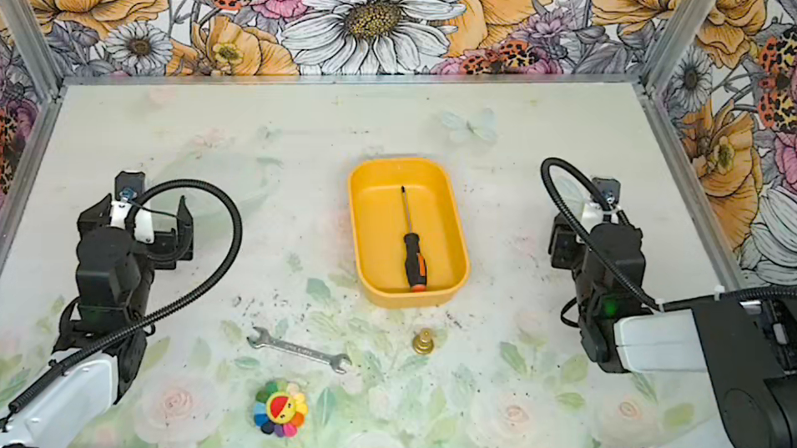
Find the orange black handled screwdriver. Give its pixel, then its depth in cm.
(416, 270), 94.2 cm
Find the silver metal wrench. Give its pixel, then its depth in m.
(264, 340), 0.901 m
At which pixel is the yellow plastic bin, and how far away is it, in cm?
(435, 204), 105.6 cm
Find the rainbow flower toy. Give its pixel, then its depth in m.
(279, 404), 0.832 m
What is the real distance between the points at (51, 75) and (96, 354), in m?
0.787
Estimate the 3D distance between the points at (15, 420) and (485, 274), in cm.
68.4
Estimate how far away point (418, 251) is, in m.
0.979
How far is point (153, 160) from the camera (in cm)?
111.9
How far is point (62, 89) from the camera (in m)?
1.253
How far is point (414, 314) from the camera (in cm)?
93.5
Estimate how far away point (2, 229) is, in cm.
108.4
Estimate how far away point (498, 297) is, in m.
0.951
